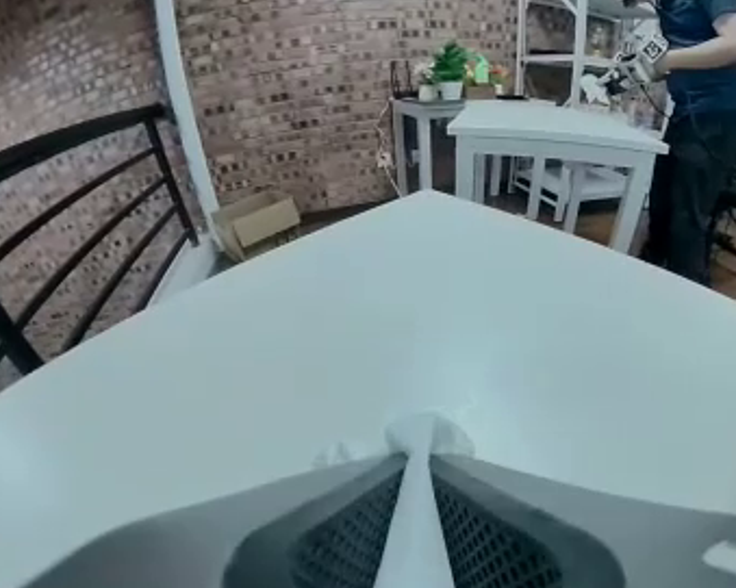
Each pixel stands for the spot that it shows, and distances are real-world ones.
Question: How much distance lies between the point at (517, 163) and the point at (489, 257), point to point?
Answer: 245.7 centimeters

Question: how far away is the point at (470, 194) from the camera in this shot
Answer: It's 90.9 centimeters away.

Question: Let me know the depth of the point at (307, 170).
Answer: It's 208.6 centimeters away.

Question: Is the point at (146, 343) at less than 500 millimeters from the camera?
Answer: Yes.

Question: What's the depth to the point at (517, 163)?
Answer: Somewhere near 225.5 centimeters.

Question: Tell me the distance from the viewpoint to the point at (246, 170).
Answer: 200.6 centimeters or so.

